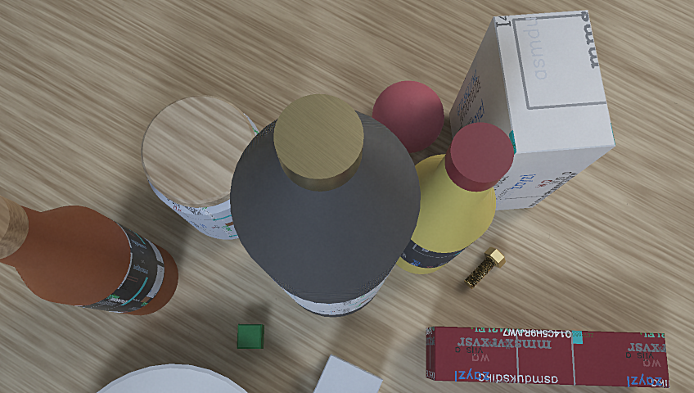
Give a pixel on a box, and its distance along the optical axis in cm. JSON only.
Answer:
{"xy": [538, 101], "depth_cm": 36.1}

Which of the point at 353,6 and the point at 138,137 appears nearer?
the point at 138,137

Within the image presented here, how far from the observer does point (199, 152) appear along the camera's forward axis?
39.5 centimetres

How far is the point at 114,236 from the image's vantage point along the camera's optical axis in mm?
361

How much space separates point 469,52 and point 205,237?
29.0cm

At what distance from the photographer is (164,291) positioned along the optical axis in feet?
1.528

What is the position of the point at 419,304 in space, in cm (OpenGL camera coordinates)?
(6.0, -8.9, -49.0)

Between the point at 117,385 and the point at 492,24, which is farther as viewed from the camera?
the point at 117,385

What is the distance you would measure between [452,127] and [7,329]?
1.341 ft

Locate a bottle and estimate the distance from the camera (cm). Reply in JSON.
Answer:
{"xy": [457, 196], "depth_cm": 30.9}

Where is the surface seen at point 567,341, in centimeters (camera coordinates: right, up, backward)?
(16.3, -10.7, -43.8)

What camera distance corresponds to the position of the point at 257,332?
0.465m

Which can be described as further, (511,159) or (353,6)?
(353,6)

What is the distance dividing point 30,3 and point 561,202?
0.520 metres

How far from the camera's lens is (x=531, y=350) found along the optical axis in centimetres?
43.6

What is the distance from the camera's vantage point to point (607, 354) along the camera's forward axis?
1.429ft

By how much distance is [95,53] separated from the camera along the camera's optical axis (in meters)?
0.545

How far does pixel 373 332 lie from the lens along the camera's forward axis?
1.590ft

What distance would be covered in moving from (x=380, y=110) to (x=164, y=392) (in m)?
0.278
